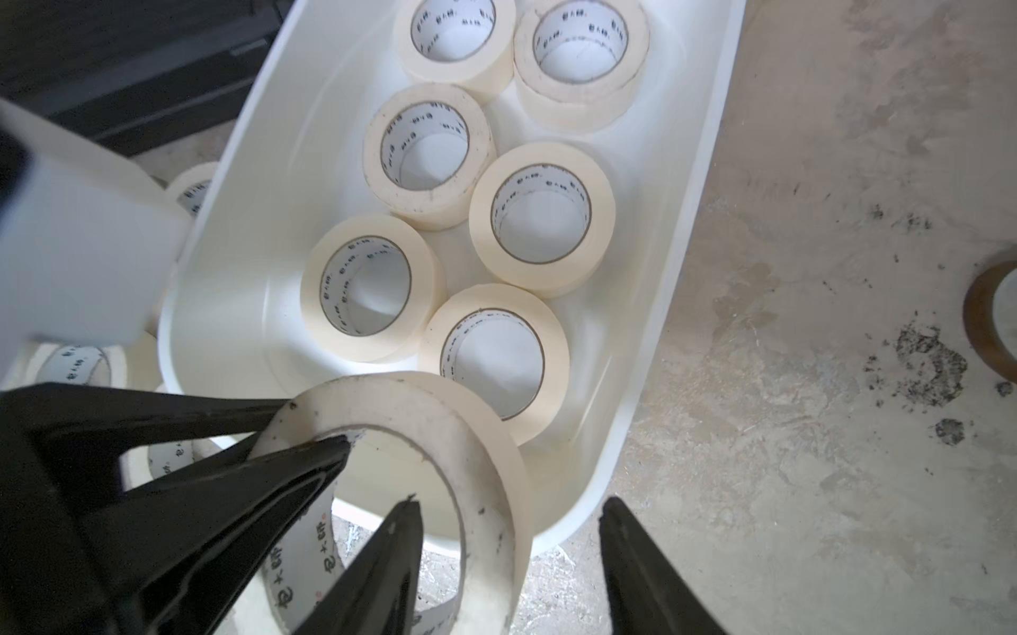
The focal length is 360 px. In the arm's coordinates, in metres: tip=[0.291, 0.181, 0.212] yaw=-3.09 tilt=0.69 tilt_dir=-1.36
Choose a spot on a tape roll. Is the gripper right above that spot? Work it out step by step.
Tape roll: pixel (432, 111)
Where the gripper would land: (516, 497)
Gap right in the picture: about -0.092 m
Gap up in the picture: about 0.268 m
Picture right, in the arm's axes = (cos(yaw), sin(yaw)) = (cos(-3.09), sin(-3.09)) = (-0.999, -0.052)
Picture up, in the arm's axes = (-sin(yaw), cos(yaw)) = (0.052, -0.999)
Move = gap right * picture right + gap up * picture up = -0.092 * (-0.999, -0.052) + 0.268 * (0.052, -0.999) = (0.106, -0.263) m
Target = tip + move = (0.291, 0.181) + (0.106, -0.263) = (0.397, -0.082) m
Distance to move = sqrt(0.106^2 + (-0.263)^2) = 0.284 m
Lined up (within 0.02 m)? 0.284 >= 0.02, so no
